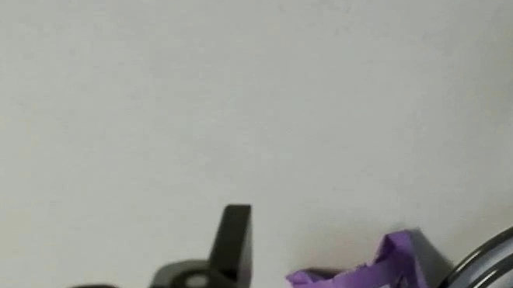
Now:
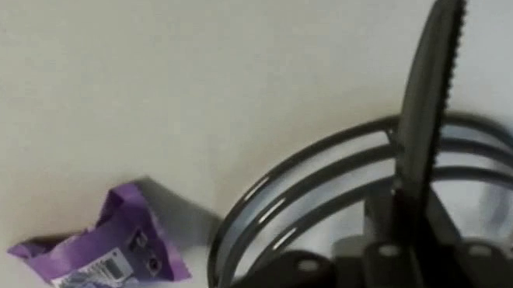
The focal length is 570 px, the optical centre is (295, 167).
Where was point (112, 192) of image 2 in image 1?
[387, 237]
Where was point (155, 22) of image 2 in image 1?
[468, 97]
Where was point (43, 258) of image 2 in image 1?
[321, 285]
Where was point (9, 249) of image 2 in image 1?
[289, 275]
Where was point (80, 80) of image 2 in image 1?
[395, 136]
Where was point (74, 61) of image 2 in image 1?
[396, 121]
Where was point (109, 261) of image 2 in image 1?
out of view
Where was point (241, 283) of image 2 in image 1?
on the gripper
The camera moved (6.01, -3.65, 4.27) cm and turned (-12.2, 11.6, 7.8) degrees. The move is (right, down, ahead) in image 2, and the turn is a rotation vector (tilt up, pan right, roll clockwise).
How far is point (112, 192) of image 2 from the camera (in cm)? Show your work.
Match in image 1: (387, 237)
Lens distortion: small
Without the rotation = (387, 237) rotated by (12.2, -11.6, -7.8) degrees = (271, 110)
Shift in x = 271 - 112 = 159 px
Pixels from centre = 271 - 295 = -24 px
Depth = (focal length * move right - pixels from centre * move ahead) / shift = (570 * 6.01 - (-24) * 4.27) / 159 = (3425.7 - (-102.48)) / 159 = 3528.18 / 159 = 22.2 cm
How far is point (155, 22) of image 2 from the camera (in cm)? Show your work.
Match in image 1: (468, 97)
Lens distortion: small
Without the rotation = (468, 97) rotated by (12.2, -11.6, -7.8) degrees = (334, -42)
Shift in x = 334 - 155 = 179 px
Pixels from centre = 334 - 295 = 39 px
Depth = (focal length * move right - pixels from centre * move ahead) / shift = (570 * 6.01 - 39 * 4.27) / 179 = (3425.7 - 166.53) / 179 = 3259.17 / 179 = 18.2 cm
